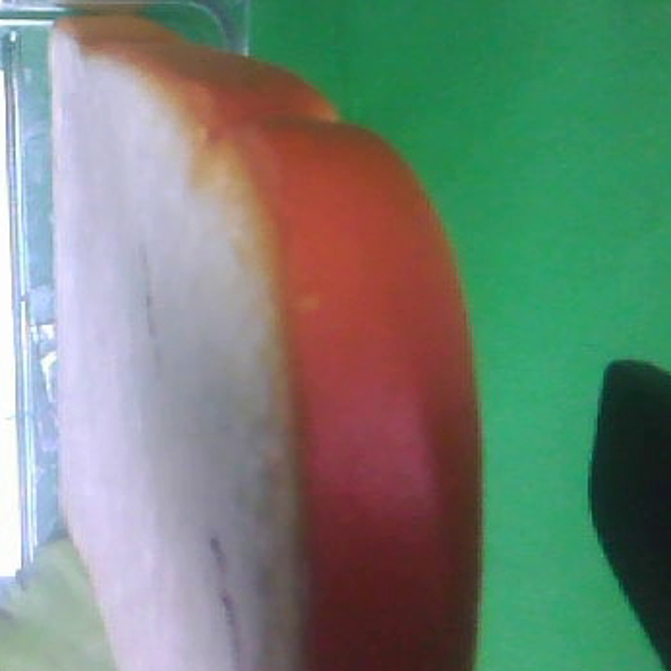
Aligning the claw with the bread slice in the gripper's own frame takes 0 inches to the right and 1 inch up.
